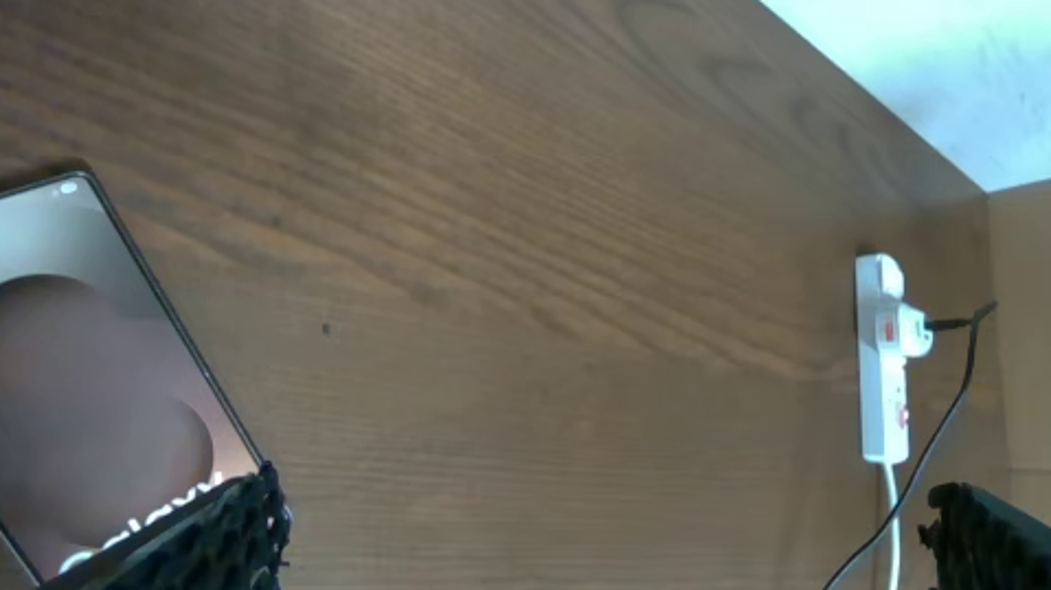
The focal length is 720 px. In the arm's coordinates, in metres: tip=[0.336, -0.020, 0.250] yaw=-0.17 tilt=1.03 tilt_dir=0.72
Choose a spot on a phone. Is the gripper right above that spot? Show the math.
Phone: pixel (82, 424)
Where the gripper would land: (131, 479)
Error right in the image ~ -0.019 m
Error up in the image ~ 0.020 m
Image right, in the arm's axes = (cos(yaw), sin(yaw)) = (cos(-0.17), sin(-0.17)) = (0.986, -0.169)
Image up, in the arm's axes = (-sin(yaw), cos(yaw)) = (0.169, 0.986)
Move = error right * image right + error up * image up = -0.019 * (0.986, -0.169) + 0.020 * (0.169, 0.986) = (-0.015, 0.023) m
Target = tip + move = (0.336, -0.020) + (-0.015, 0.023) = (0.321, 0.003) m
Length of the move = sqrt((-0.015)**2 + 0.023**2) = 0.027 m
Lined up (within 0.02 m)? 0.027 >= 0.02, so no
